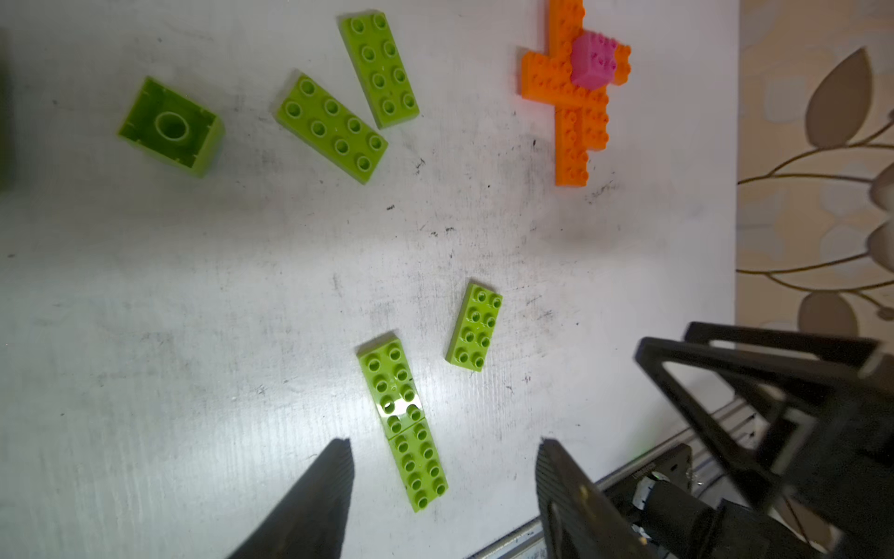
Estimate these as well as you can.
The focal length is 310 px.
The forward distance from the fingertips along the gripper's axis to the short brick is 15 centimetres.
